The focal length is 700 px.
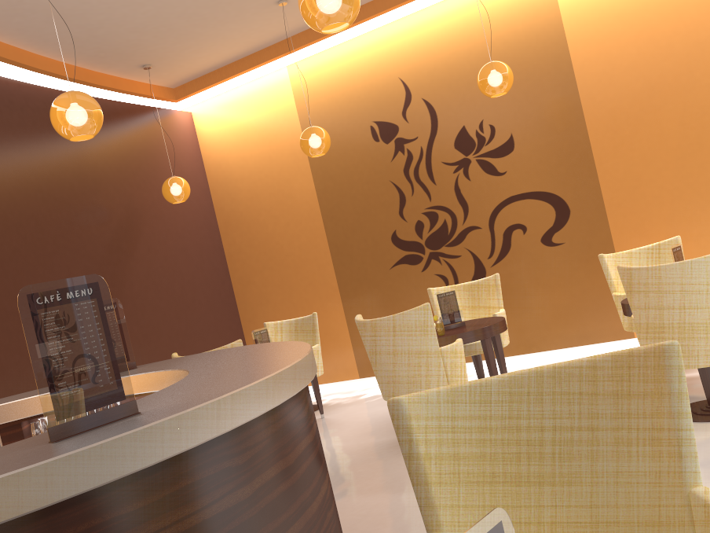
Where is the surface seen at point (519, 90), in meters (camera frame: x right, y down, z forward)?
(1.65, -1.77, 7.01)

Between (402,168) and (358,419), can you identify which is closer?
(358,419)

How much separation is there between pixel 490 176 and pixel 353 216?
1.66 meters

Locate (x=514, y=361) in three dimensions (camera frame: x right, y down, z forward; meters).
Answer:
(1.71, 1.01, 7.43)

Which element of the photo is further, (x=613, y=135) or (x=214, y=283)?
(x=214, y=283)

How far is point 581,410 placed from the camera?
1.84 m

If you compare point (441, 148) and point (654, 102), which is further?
point (441, 148)

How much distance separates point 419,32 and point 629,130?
2409mm

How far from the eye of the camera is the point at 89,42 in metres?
6.55

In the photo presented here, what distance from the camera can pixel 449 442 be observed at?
183 cm

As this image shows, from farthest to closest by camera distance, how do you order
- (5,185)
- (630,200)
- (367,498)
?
(630,200) > (5,185) > (367,498)

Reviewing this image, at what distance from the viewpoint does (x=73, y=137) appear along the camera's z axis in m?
4.27

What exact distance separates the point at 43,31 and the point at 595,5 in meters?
5.02

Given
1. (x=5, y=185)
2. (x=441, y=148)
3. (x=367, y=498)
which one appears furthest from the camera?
(x=441, y=148)

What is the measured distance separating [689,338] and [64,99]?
388 cm

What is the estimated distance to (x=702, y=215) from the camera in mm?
6367

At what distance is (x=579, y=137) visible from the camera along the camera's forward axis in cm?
679

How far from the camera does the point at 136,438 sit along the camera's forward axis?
1.70 meters

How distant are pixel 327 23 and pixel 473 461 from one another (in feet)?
7.31

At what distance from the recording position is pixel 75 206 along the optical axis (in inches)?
271

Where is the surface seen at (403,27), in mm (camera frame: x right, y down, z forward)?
(518, -2561, 7507)

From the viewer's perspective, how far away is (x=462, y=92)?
7281 mm

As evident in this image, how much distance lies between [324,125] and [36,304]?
21.3 ft
